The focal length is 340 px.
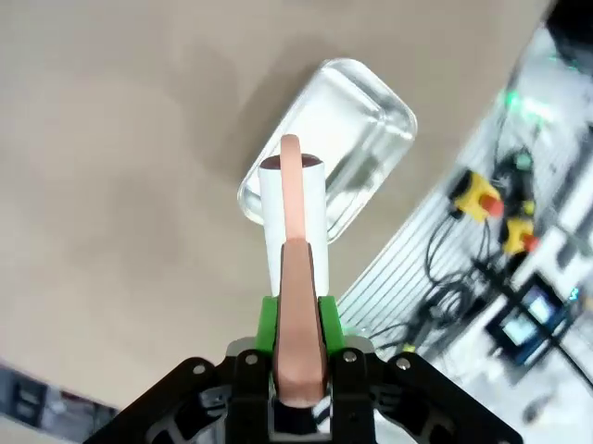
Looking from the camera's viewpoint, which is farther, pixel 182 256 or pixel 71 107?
pixel 182 256

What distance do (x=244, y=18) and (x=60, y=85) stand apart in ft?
0.66

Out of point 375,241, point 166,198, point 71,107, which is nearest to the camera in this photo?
point 71,107

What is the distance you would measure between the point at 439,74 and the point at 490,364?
1.12 m

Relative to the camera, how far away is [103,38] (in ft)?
0.84

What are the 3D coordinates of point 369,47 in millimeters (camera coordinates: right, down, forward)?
(82, -199, 330)

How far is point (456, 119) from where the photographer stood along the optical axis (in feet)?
1.31

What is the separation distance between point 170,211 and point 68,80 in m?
0.19

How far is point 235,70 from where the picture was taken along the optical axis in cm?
31.1

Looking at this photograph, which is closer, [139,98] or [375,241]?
[139,98]

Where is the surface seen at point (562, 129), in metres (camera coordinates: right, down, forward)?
(0.570, -0.208, 0.533)

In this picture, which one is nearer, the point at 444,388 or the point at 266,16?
the point at 444,388

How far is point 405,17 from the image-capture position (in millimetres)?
319

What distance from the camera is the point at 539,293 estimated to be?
0.80m

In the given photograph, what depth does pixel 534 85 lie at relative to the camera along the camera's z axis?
1.721 ft

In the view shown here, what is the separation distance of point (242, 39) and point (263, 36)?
0.02 metres

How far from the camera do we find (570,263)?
2.922 ft

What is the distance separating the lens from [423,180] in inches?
17.14

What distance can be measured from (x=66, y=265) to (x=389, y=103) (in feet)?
1.44

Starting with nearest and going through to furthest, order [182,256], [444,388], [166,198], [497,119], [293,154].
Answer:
[444,388] < [293,154] < [166,198] < [182,256] < [497,119]

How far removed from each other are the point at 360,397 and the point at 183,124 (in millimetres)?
314

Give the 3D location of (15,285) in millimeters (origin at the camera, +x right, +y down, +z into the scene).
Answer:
(-396, 82, 353)

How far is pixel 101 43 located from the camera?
258 millimetres
